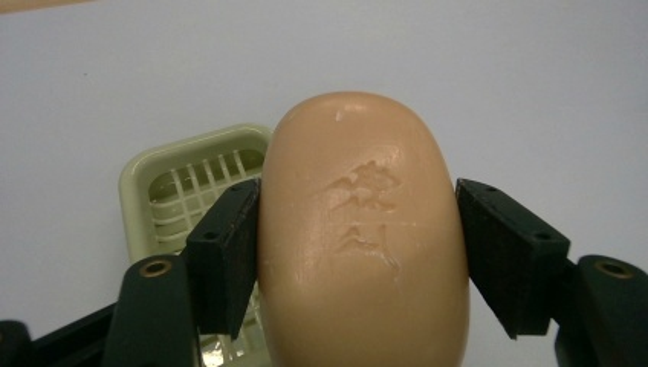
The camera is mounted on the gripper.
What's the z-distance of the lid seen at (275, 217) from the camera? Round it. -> no lid visible
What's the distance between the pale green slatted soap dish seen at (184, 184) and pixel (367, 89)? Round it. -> 6 inches
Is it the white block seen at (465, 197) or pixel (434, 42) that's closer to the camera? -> no white block visible
